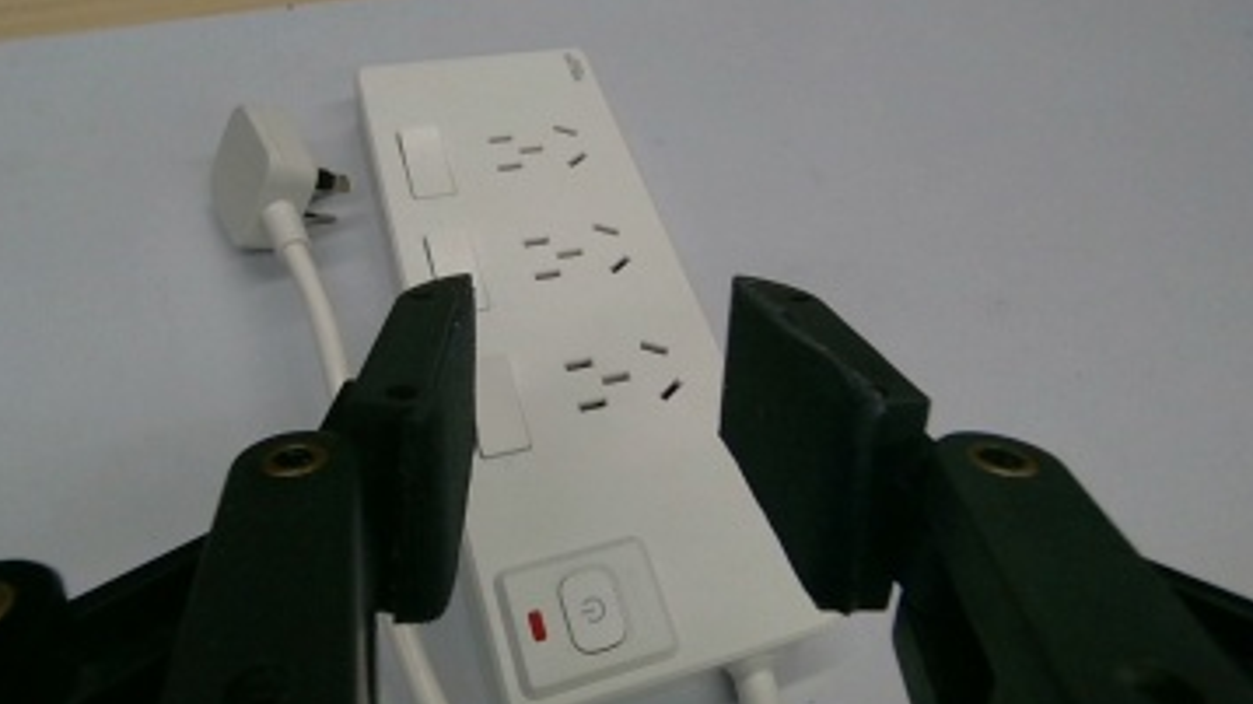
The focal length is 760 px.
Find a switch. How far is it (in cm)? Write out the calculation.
Pixel: (589, 590)
Opposite edges: (582, 573), (605, 651)
Apparent size = √((605 − 582)² + (651 − 573)²) = 81 px
Real size ≈ 1.8 cm
Distance from the camera = focal length × real size ÷ apparent size = 760 × 1.8 ÷ 81 = 16.9 cm
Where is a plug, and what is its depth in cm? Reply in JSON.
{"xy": [267, 169], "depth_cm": 22.3}
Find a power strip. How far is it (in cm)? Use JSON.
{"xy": [635, 590], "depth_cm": 18.2}
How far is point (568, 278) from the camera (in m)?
0.229
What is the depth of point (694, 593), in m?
0.185
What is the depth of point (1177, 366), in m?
0.271
